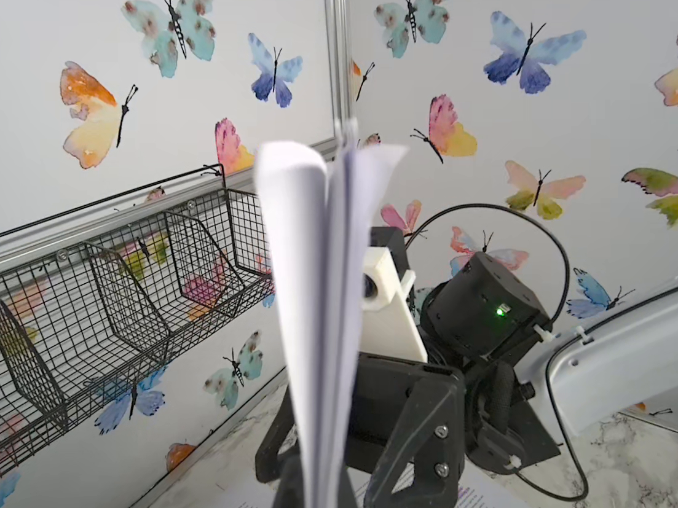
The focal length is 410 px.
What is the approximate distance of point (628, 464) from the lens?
663 mm

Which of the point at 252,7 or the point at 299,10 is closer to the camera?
the point at 252,7

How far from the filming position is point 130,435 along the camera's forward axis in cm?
60.3

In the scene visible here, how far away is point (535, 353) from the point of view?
11.95 inches

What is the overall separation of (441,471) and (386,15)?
76.9cm

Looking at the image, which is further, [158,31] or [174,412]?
[174,412]

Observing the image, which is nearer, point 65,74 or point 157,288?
point 65,74

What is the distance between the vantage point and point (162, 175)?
56.8 cm

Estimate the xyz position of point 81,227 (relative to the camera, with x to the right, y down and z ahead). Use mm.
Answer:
(-314, -30, 474)

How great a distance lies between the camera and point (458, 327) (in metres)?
0.293

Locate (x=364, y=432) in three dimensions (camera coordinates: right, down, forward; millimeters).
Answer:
(14, 99, 253)

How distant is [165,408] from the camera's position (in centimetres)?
65.0

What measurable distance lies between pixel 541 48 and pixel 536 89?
58 millimetres

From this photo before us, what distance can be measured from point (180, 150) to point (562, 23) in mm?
600

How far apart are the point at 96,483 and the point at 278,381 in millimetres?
362

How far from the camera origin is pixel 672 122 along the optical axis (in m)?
0.626

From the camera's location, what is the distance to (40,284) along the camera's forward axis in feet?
1.472

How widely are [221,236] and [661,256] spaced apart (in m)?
0.691

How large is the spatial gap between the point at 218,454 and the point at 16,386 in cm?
33.6

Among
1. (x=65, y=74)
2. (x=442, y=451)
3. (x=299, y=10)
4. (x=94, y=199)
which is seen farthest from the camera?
(x=299, y=10)

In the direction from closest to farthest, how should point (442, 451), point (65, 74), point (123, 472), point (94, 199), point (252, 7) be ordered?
point (442, 451) < point (65, 74) < point (94, 199) < point (123, 472) < point (252, 7)

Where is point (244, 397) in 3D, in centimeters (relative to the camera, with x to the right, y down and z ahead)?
(-18.8, 26.2, 80.4)

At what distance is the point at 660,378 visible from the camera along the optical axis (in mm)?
298
